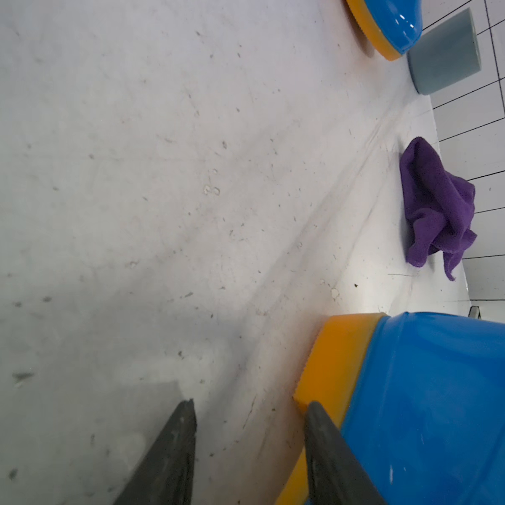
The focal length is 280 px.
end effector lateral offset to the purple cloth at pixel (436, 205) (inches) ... right: 8.2
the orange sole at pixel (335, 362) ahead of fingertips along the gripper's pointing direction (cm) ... 3.1
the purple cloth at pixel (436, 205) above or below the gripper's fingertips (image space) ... above
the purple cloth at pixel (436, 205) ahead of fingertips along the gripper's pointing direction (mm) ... 220
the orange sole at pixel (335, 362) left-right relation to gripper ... right
